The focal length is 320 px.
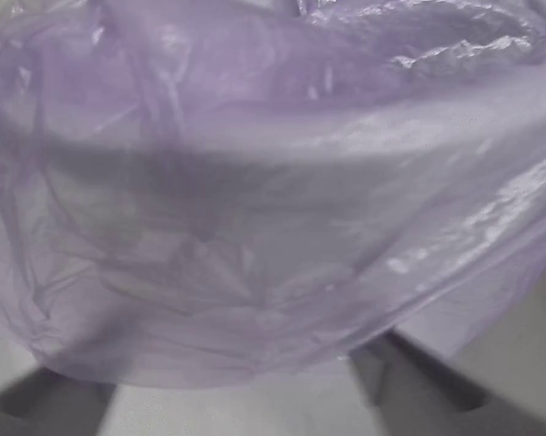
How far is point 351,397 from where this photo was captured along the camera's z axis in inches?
8.90

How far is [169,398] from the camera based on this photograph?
227 millimetres

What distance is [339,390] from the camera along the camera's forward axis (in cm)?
23.0

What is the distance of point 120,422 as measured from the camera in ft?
0.70

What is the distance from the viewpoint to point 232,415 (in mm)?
222
